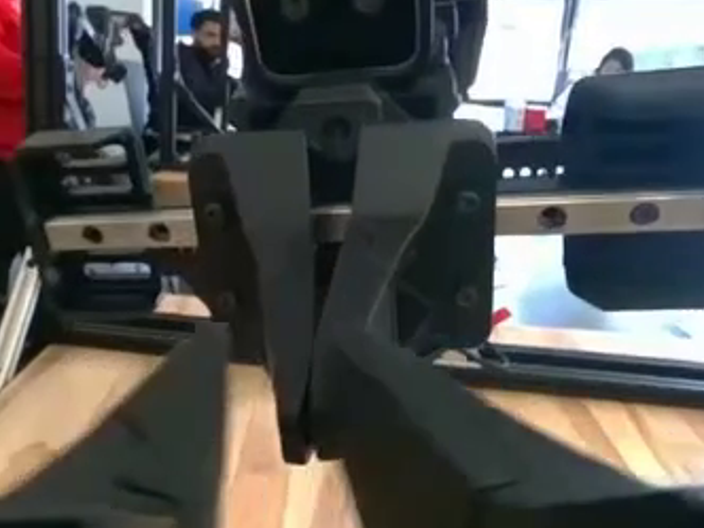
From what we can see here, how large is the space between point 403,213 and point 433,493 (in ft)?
0.275

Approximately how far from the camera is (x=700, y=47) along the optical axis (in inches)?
161.70

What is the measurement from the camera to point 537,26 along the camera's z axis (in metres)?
4.180

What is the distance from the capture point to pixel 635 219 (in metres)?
0.176

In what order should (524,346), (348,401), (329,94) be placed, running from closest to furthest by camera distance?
(348,401) → (329,94) → (524,346)

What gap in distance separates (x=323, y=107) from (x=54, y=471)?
0.135 m

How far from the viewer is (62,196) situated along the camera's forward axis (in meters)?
0.188

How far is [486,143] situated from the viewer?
6.08 inches

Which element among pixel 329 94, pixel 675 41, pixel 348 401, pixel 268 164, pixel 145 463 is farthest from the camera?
pixel 675 41

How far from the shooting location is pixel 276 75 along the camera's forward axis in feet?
0.612

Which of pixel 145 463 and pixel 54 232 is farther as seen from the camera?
pixel 54 232

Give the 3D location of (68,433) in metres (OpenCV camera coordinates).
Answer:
(-0.229, 0.139, 0.534)

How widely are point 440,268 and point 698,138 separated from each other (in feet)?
0.219

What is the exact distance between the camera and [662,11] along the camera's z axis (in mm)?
4080

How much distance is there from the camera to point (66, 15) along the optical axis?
611 millimetres

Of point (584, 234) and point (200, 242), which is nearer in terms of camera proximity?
point (200, 242)

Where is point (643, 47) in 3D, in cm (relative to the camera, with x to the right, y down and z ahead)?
(160.0, -121.6, 414.6)

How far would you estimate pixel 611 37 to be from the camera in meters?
4.152

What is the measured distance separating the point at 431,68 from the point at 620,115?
1.82 inches

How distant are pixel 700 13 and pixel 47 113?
13.890 feet

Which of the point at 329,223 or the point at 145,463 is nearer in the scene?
the point at 145,463

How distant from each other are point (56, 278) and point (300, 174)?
87 millimetres

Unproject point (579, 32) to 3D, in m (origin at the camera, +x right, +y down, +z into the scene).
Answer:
(1.275, -1.325, 4.170)
